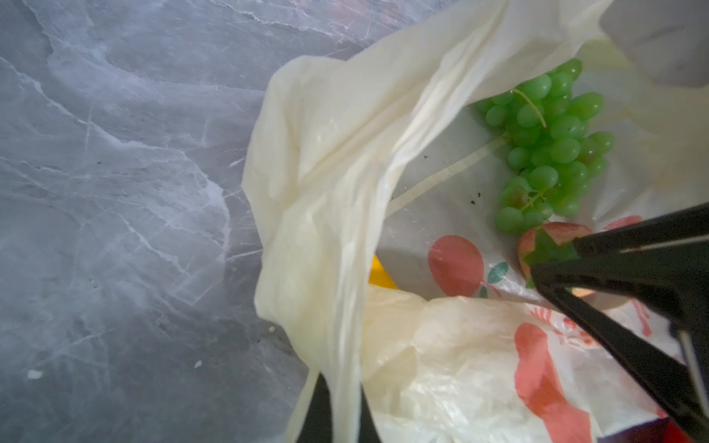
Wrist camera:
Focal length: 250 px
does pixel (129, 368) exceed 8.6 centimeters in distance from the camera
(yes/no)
yes
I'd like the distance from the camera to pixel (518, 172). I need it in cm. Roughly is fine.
23 centimeters
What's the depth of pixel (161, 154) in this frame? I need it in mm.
163 millimeters
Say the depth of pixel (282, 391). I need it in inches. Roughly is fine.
5 inches
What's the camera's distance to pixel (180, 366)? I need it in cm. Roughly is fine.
13 centimeters
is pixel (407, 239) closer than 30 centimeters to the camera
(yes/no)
yes
